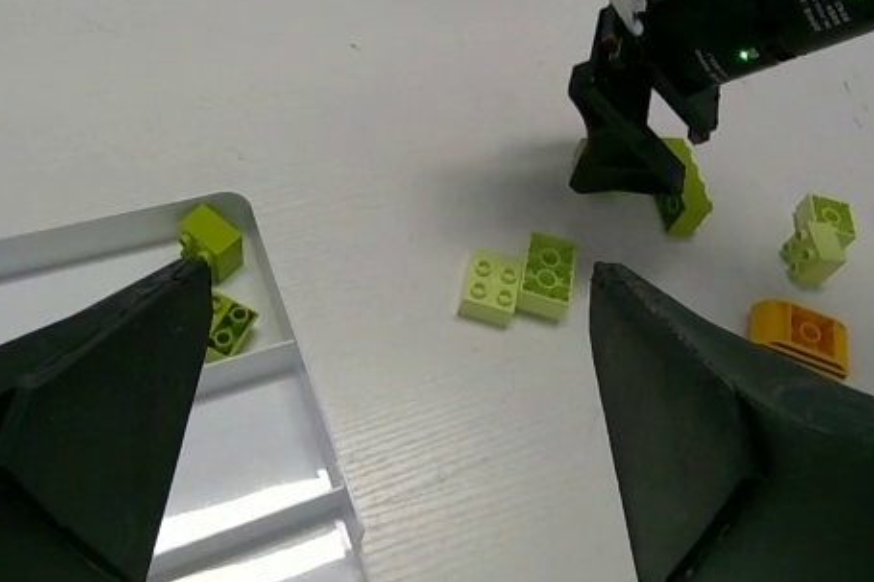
How far must the jaws travel forward to reach the level of the green brick at (x=546, y=291) (mm)? Tell me briefly. Approx. 164 mm.
How far is it, along the gripper's heading, from the fingertips to the white tray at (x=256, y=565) (mm)? Tell me briefly. Roughly 7 mm.
How far must the arm move sideways so the gripper is aligned with the green brick at (x=546, y=291) (mm)? Tell me briefly. I'd say 79 mm to the right.
